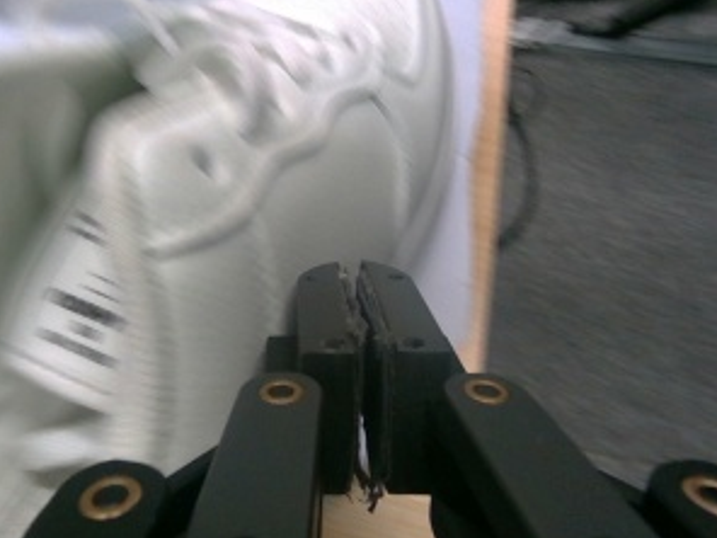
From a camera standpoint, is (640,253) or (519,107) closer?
(640,253)

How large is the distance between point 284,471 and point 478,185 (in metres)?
0.18

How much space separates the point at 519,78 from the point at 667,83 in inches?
11.68

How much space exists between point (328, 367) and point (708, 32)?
1.46 metres

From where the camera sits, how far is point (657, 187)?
39.80 inches

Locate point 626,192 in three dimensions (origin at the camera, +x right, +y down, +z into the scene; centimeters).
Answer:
(47.7, -13.7, 100.1)

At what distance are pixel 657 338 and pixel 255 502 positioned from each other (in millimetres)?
942

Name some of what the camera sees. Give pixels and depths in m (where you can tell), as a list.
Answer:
- bench (495,168): 0.227 m
- blurred white sneaker (156,204)

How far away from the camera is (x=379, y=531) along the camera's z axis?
0.15 meters

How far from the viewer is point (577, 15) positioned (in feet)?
3.98

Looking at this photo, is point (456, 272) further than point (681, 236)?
No

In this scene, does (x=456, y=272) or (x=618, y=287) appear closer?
(x=456, y=272)

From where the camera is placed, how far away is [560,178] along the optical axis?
39.79 inches

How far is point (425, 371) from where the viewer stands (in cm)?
7.7

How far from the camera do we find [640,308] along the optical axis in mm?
886

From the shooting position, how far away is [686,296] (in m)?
0.90

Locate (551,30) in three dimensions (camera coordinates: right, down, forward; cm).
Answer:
(41.2, -51.7, 119.0)

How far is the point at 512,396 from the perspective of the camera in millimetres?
71
